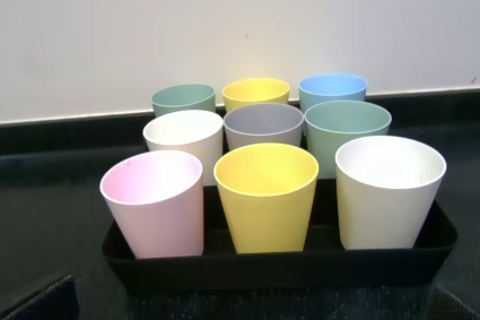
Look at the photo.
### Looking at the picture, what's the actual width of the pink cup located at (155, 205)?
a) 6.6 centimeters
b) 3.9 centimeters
a

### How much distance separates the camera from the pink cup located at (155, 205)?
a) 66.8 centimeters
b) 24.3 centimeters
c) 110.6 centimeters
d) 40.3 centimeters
b

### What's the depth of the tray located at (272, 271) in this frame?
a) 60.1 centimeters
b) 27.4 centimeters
b

